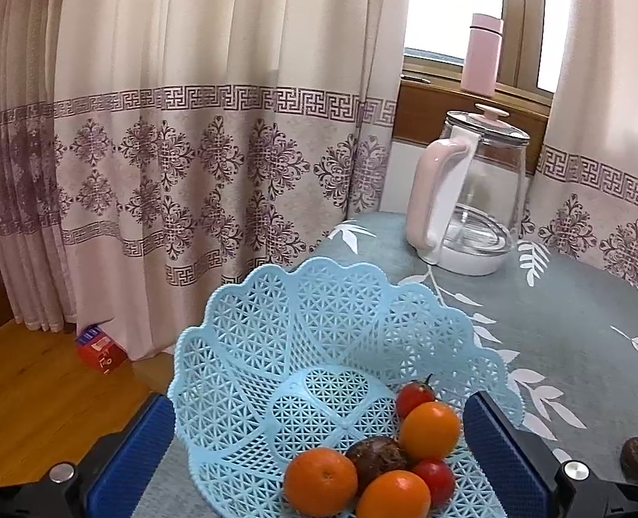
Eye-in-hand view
line length point 419,461 to point 180,292 (inches): 29
point 116,198 z distance from camera (inches): 34
depth of point 177,320 (inches): 34
point 161,6 / point 116,198 distance (inches): 20
nearer of point 180,292 and point 419,461: point 419,461
